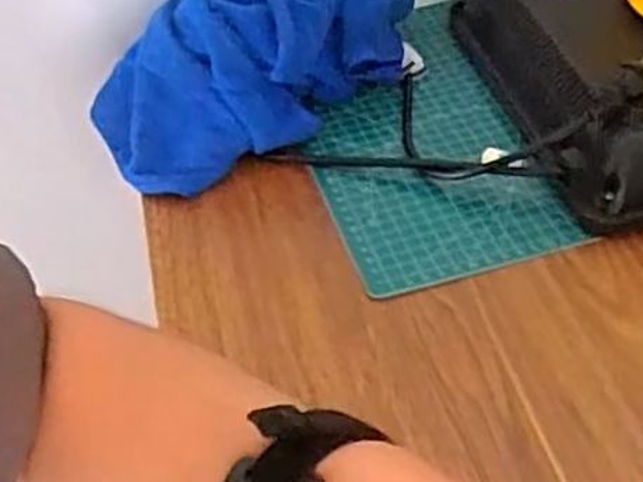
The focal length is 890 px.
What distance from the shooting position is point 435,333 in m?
0.484

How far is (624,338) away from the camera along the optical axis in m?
0.477

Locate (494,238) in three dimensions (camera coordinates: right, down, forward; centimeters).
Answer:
(10.5, -0.2, 53.6)

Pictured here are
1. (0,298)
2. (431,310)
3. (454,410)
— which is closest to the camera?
(0,298)

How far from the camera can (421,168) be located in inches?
22.57

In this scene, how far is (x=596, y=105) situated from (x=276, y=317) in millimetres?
231

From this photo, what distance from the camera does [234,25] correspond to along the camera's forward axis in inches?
23.20

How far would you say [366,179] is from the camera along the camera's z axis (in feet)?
1.918

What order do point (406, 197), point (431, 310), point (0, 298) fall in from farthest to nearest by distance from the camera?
1. point (406, 197)
2. point (431, 310)
3. point (0, 298)

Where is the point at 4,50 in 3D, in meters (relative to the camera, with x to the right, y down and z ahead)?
(-0.379, -0.229, 1.121)

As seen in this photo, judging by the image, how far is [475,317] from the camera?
0.489 m

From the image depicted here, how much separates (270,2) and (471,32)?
17.7 centimetres

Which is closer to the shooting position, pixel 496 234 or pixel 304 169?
pixel 496 234

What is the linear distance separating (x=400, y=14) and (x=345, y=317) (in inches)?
10.79

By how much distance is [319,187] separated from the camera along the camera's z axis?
0.586 m

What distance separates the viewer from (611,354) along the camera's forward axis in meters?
0.471

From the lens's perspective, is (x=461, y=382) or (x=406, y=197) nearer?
(x=461, y=382)

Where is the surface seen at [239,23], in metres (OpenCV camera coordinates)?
(-0.052, -0.142, 0.591)

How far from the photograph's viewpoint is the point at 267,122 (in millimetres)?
592

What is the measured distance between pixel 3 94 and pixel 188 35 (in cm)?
61.2

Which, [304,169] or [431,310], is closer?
[431,310]

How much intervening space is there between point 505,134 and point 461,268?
0.126 metres

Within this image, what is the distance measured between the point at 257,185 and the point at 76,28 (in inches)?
23.64
